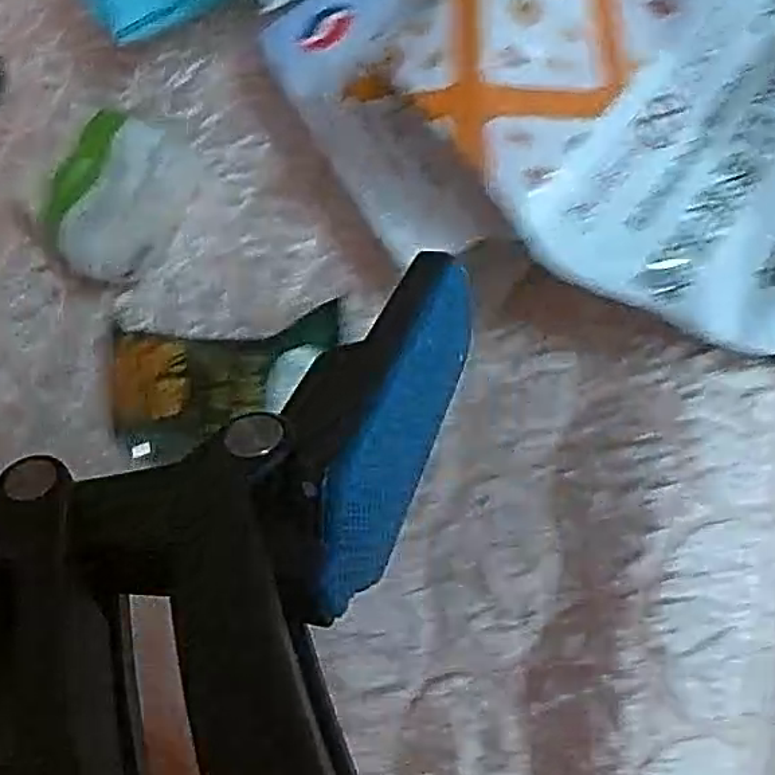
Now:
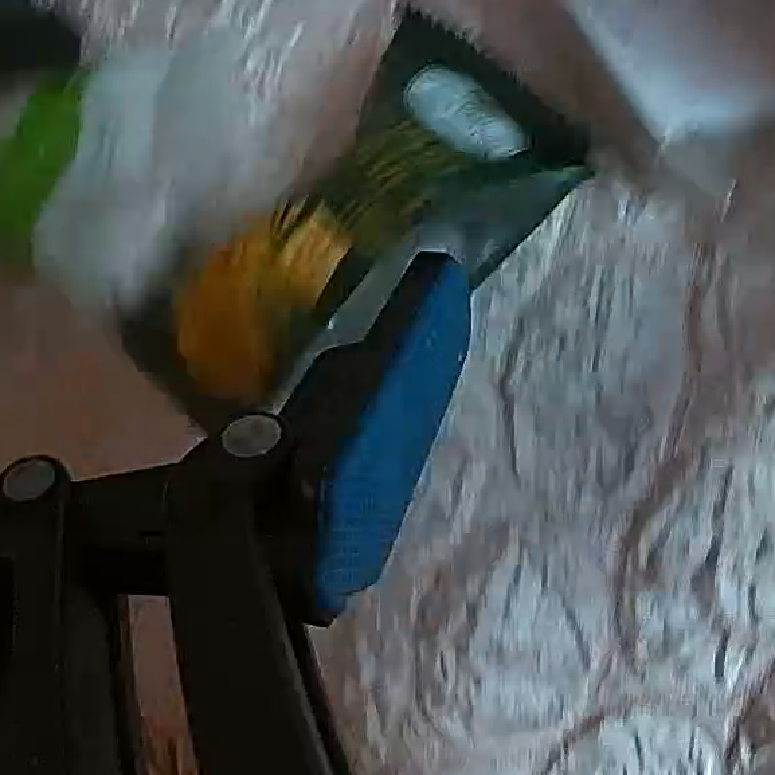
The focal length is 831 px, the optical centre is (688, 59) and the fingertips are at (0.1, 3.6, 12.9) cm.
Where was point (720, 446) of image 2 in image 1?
[480, 475]
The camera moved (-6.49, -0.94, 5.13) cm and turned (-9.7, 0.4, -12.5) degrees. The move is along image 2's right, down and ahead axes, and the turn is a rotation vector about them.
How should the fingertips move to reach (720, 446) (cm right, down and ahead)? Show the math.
Match in image 1: (480, 475)
Lens distortion: too large to triangulate
Estimated depth ≈ 11.9 cm
Right of the camera ≈ 0.5 cm
Down from the camera ≈ 6.0 cm
Offset = (right, down, depth) - fingertips = (0.5, 6.0, 11.9) - (0.1, 3.6, 12.9) = (0.4, 2.4, -1.0) cm
Would the fingertips close on that exact spot? no
